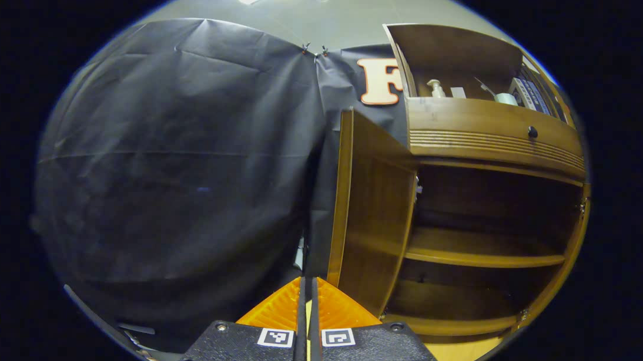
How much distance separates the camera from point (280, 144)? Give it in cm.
About 69 cm.
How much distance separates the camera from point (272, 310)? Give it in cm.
About 7 cm.
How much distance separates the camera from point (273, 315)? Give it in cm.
About 7 cm.
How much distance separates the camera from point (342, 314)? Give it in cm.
About 7 cm.
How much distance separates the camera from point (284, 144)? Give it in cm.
About 70 cm.
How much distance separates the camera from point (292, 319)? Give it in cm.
About 6 cm.
